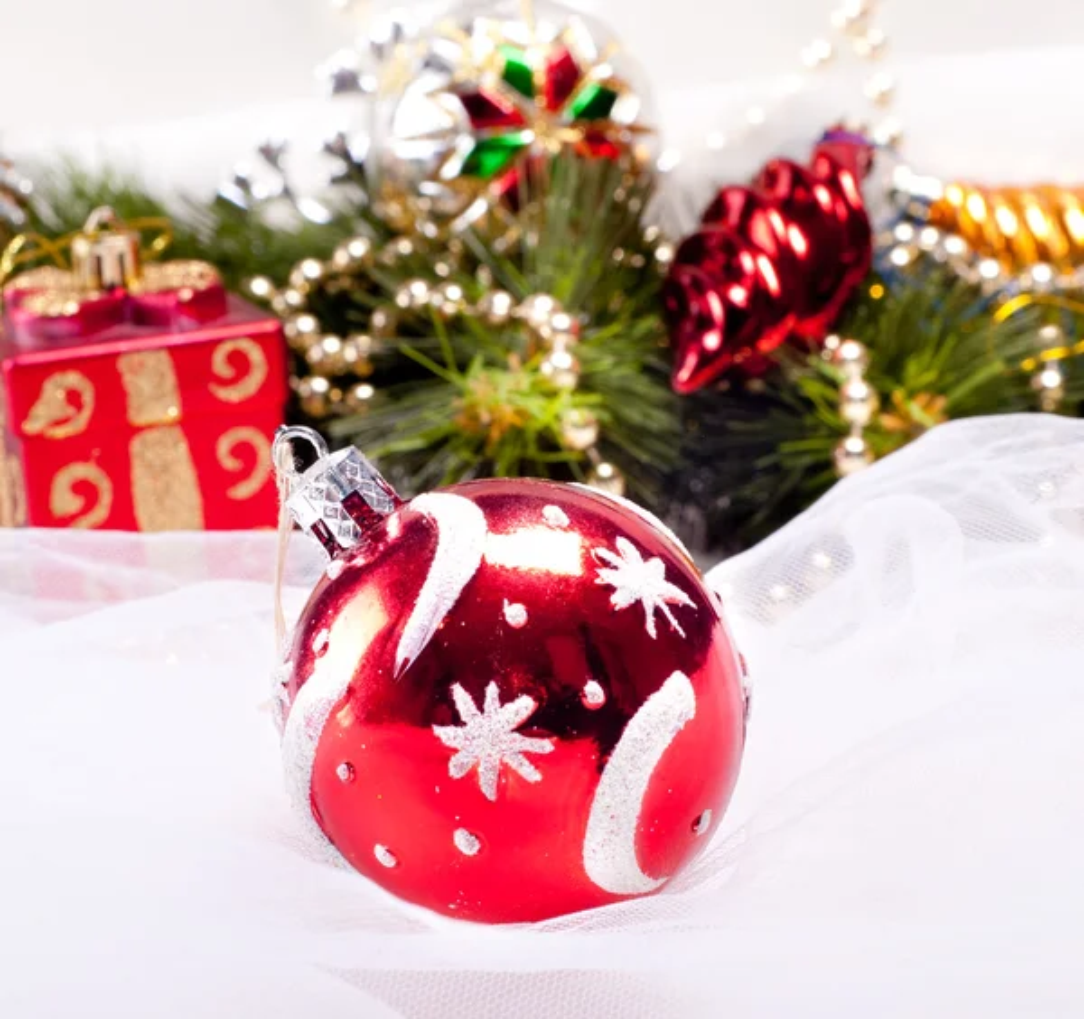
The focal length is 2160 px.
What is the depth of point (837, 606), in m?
0.330
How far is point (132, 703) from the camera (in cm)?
31.1
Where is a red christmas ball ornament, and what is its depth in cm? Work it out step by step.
Location: (504, 692)
Opposite edges: (277, 461), (703, 844)
Apparent span = √((703 − 277)² + (844 − 461)²) = 573 px
True span ≈ 7.0 cm
Depth = focal length × true span ÷ apparent span = 2160 × 7.0 ÷ 573 = 26.4 cm
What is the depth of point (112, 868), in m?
0.273
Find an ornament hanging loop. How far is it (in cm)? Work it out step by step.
Location: (331, 492)
Opposite edges: (275, 436), (371, 530)
Apparent span = √((371 − 275)² + (530 − 436)²) = 134 px
True span ≈ 1.8 cm
Depth = focal length × true span ÷ apparent span = 2160 × 1.8 ÷ 134 = 29.0 cm
